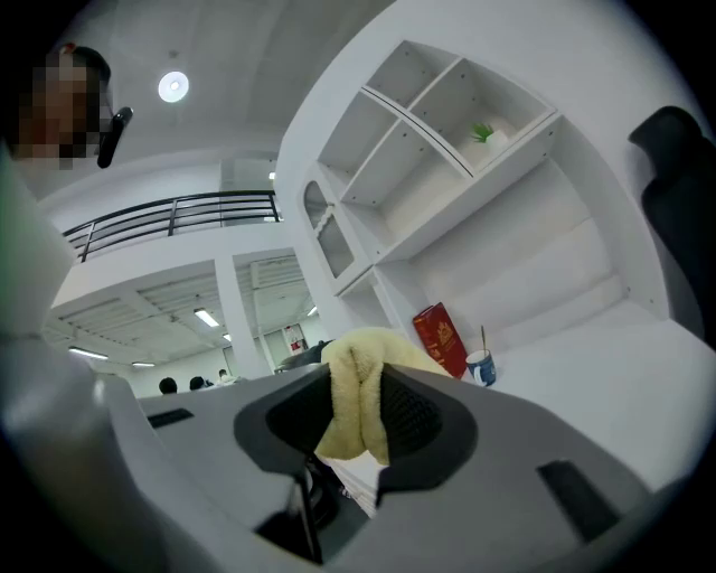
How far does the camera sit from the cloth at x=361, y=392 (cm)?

9.3 centimetres from the camera.

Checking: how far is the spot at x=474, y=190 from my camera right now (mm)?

It's about 357 millimetres away.

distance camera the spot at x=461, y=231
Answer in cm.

Around 58.7 centimetres.

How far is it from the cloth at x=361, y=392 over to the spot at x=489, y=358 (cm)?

Estimated: 47.7 centimetres.

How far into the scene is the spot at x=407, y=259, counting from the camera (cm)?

Roughly 74.6 centimetres.

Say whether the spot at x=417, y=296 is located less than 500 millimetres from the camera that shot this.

nope

